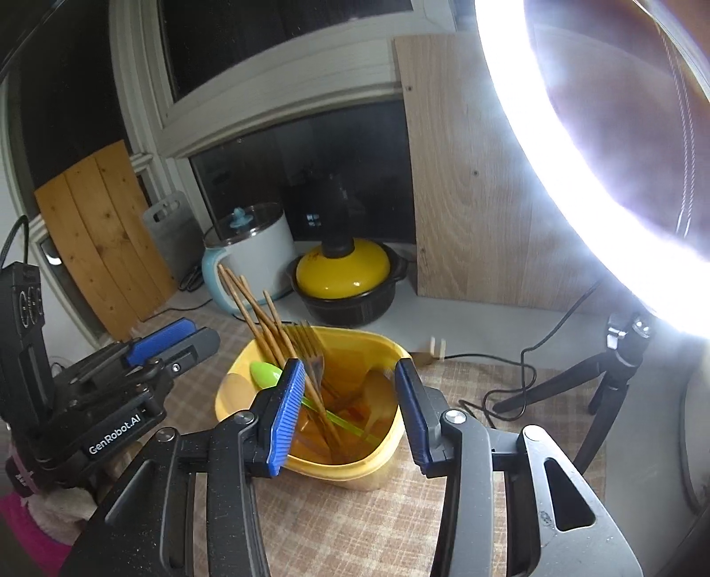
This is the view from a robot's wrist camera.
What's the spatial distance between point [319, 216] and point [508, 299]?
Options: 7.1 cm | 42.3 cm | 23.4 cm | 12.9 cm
42.3 cm

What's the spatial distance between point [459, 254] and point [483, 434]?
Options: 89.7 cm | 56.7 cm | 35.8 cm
35.8 cm

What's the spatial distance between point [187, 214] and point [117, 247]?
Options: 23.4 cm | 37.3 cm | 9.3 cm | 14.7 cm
23.4 cm

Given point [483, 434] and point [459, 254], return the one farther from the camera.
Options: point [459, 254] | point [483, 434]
point [459, 254]

